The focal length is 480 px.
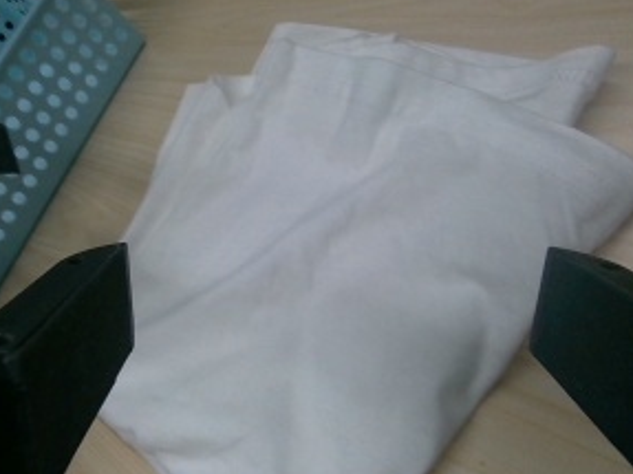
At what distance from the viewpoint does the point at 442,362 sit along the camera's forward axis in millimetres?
162

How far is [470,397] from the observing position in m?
0.164

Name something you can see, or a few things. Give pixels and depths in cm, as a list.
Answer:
- perforated blue basket (3,98): 30.9 cm
- cloth (369,219): 19.2 cm

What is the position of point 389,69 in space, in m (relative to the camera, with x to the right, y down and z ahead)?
(0.030, -0.070, 0.201)

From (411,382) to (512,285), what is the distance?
46 mm

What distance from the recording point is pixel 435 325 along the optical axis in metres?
0.168

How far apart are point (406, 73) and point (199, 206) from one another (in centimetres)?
12.0

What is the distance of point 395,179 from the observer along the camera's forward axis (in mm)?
190

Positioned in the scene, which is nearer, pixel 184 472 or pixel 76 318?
pixel 76 318

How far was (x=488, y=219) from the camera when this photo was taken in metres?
0.169

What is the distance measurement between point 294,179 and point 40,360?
17.6 cm

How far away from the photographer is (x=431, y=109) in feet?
0.636

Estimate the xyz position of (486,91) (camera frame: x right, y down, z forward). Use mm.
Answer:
(70, -60, 201)

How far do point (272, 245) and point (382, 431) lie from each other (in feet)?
0.287

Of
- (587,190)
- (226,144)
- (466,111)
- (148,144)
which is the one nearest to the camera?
(587,190)

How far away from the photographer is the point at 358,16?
269 mm

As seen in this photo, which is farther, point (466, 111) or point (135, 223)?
point (135, 223)

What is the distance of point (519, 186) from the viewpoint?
166 mm
